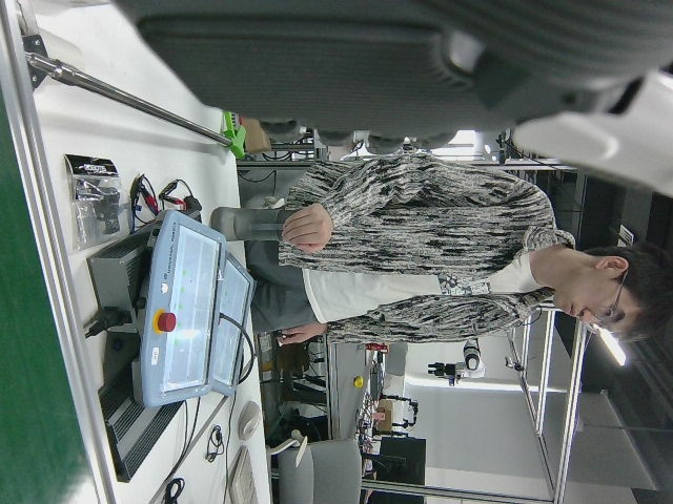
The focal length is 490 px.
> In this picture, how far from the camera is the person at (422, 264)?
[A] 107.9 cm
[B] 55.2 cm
[A]
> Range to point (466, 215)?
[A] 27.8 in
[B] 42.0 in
[B]
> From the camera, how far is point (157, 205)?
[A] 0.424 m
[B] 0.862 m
[B]
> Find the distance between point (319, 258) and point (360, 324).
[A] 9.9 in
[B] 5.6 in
[A]
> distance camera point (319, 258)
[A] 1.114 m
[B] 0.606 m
[A]
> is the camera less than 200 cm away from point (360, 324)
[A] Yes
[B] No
[A]
